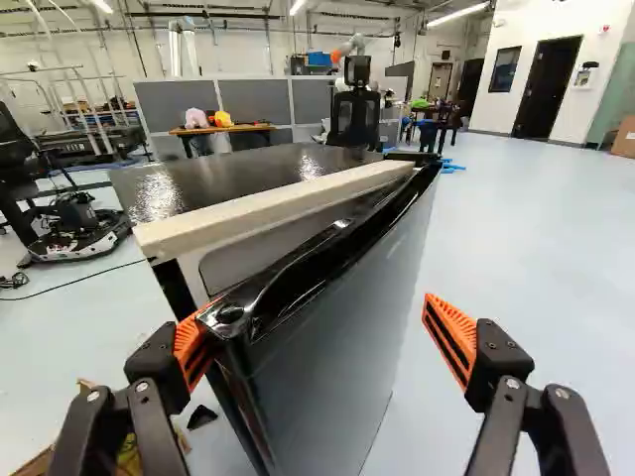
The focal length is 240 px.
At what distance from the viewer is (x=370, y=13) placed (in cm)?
641.5

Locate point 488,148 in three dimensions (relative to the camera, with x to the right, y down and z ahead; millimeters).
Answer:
(3310, -2063, 4805)

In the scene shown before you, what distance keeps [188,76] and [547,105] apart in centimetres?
682.2

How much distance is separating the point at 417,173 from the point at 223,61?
7035mm

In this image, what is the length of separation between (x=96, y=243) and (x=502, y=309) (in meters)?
2.487

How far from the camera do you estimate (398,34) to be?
642.9 centimetres

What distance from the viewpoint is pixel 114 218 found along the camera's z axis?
1825 millimetres

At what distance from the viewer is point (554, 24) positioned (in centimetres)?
442.0

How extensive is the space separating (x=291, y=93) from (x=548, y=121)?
5.797 meters

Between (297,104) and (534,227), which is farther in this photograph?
(297,104)

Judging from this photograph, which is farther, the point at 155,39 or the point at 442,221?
the point at 155,39

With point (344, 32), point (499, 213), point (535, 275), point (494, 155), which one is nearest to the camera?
point (535, 275)

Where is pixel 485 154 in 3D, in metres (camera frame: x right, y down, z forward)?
(2.920, -1.744, 4.323)

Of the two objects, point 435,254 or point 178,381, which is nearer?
point 178,381

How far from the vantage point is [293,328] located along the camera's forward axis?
15.7 cm

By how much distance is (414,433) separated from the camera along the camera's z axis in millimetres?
716

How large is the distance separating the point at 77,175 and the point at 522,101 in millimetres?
8823

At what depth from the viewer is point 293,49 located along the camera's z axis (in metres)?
6.016

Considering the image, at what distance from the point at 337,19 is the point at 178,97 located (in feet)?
20.954

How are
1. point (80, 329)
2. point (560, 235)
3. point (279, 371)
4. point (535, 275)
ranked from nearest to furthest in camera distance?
point (279, 371) → point (80, 329) → point (535, 275) → point (560, 235)

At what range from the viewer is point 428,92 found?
7.121 metres

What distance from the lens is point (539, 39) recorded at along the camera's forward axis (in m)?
4.737

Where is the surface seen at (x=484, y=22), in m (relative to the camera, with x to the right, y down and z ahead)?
(4.183, -6.027, 6.052)
